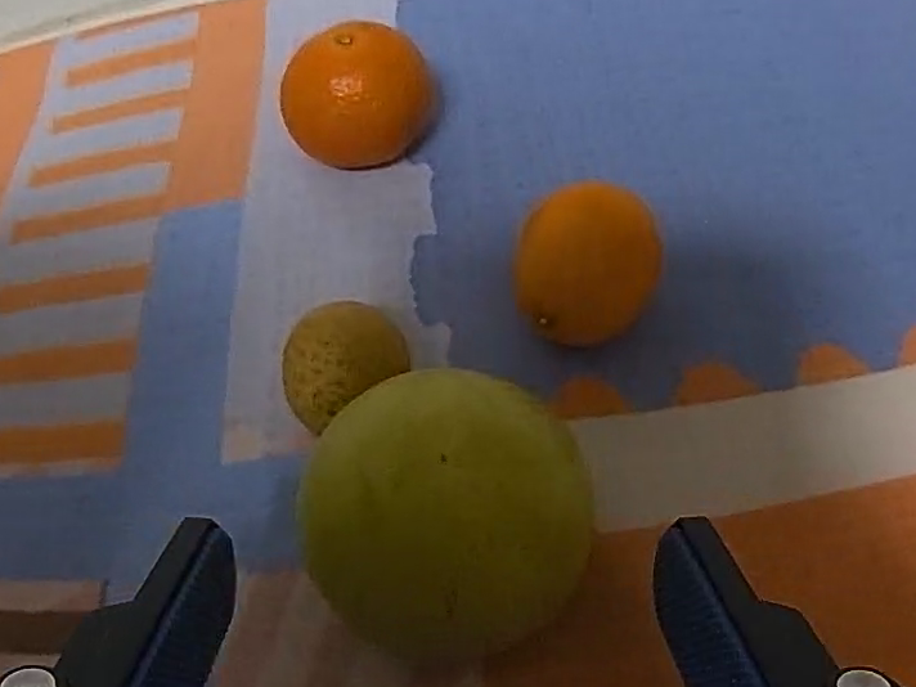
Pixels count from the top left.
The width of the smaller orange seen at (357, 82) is 3.9 centimeters.
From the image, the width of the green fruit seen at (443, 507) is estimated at 4.4 centimeters.
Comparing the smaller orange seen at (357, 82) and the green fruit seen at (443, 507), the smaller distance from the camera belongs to the green fruit.
